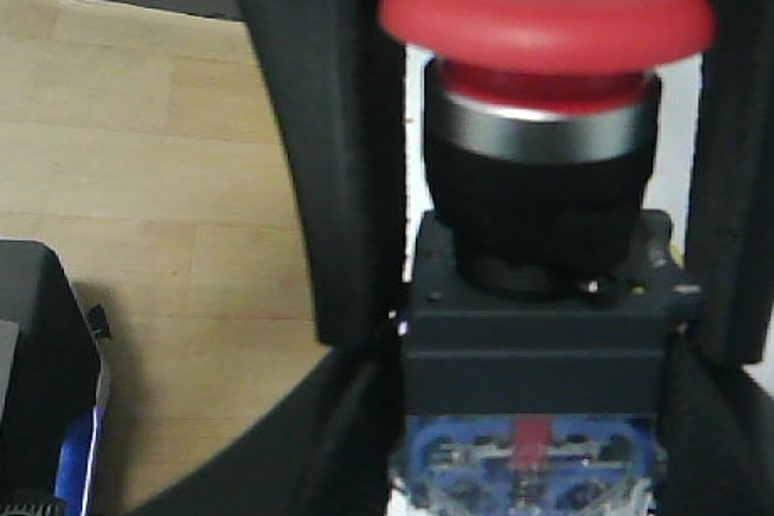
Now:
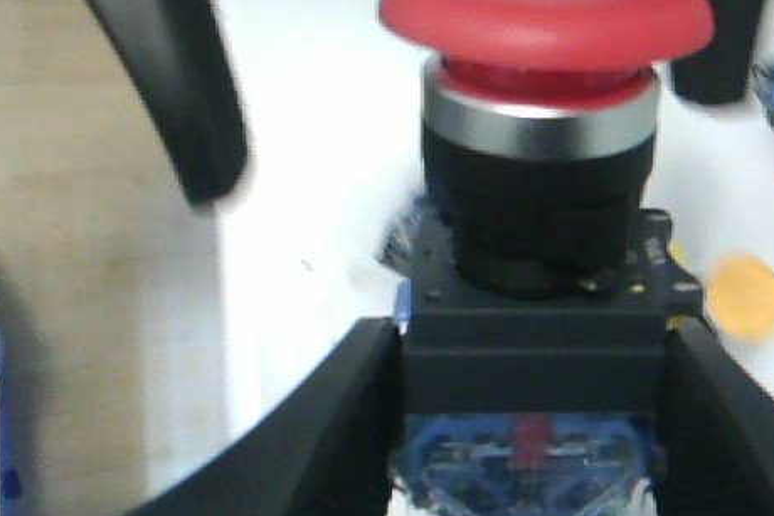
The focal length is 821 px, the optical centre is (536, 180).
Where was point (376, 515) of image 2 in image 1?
on the gripper
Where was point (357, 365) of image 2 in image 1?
on the gripper
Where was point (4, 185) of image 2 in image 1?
[135, 231]
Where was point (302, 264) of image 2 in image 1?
hidden
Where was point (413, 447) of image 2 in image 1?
moved
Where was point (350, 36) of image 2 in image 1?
hidden
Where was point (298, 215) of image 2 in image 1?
hidden
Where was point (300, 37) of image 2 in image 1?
hidden
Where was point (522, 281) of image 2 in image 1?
moved
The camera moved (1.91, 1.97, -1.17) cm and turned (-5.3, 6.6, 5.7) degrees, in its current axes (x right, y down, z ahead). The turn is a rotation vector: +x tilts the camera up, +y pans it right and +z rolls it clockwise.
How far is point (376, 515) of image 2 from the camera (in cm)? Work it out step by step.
Same point in image 1: it moves with the camera, so can't triangulate
Depth by eye ≈ 10.0 cm
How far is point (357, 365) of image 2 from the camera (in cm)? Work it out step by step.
Same point in image 1: it moves with the camera, so can't triangulate
Depth by eye ≈ 9.7 cm
